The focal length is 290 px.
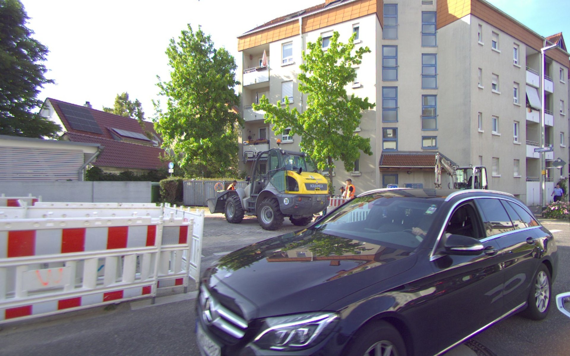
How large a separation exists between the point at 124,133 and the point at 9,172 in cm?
2543

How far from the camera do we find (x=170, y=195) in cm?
1838

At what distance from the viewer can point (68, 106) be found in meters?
27.9

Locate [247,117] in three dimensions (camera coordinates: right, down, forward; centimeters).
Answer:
(-314, -477, 2309)

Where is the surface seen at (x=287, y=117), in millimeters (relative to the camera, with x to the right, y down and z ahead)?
(13, -3319, 16127)

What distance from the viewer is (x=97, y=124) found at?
29.1 m

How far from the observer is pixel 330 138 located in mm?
15374

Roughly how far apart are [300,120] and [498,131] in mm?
15528

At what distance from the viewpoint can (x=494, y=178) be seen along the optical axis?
20319 mm

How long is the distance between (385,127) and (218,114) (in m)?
12.4

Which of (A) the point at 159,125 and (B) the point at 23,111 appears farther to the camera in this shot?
(A) the point at 159,125

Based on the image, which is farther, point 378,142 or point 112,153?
point 112,153

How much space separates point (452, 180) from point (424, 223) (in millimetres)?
12402

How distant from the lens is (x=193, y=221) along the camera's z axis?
4238 millimetres

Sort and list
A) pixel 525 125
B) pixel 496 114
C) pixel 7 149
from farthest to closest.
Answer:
1. pixel 525 125
2. pixel 496 114
3. pixel 7 149

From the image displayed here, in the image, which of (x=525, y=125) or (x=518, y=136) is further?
(x=525, y=125)

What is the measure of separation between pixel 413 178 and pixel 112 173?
69.4ft

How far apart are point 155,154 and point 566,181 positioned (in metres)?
40.7

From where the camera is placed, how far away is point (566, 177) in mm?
29812

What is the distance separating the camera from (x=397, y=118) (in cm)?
2031

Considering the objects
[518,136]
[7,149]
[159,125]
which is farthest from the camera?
[518,136]

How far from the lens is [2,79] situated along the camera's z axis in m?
10.5

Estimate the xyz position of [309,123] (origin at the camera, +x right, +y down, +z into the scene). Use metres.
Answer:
(1.08, -2.65, 14.35)
